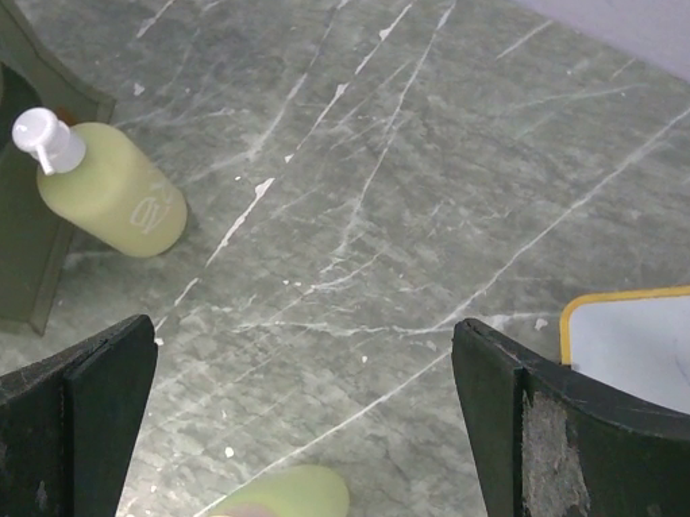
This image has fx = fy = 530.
- does point (273, 394) exceed 12 inches in distance from the camera
Answer yes or no.
- yes
- What distance separates point (105, 477) from point (273, 394)? Round it. Reply in plain English.
- ~13 inches
- Seen from the camera, which is farther off, point (301, 16) or point (105, 477)? Reply in plain English.
- Point (301, 16) is deeper.
